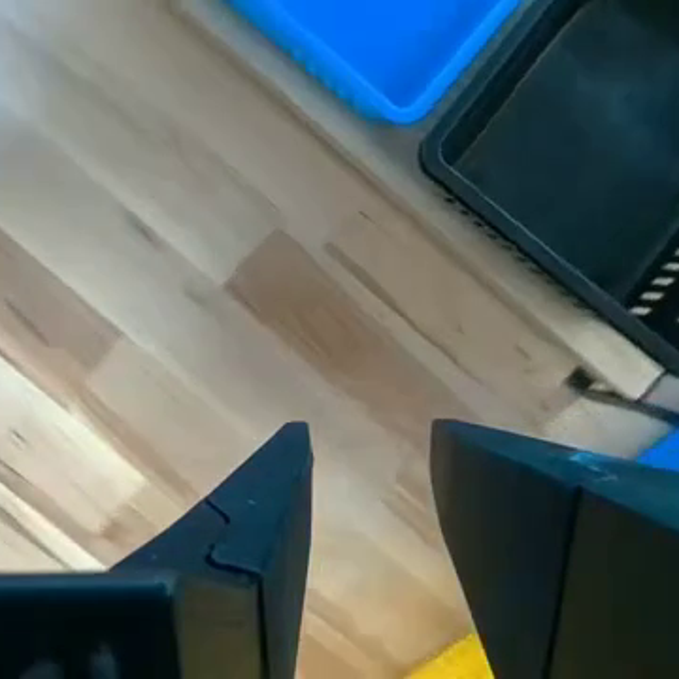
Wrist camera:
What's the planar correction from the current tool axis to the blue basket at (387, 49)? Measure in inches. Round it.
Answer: Right 1 inch; up 3 inches.
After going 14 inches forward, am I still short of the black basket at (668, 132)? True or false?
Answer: False.
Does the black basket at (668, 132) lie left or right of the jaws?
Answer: Right.
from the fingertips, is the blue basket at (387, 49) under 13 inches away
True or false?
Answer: True.
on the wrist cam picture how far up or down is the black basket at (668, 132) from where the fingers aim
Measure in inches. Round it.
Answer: Up 2 inches.
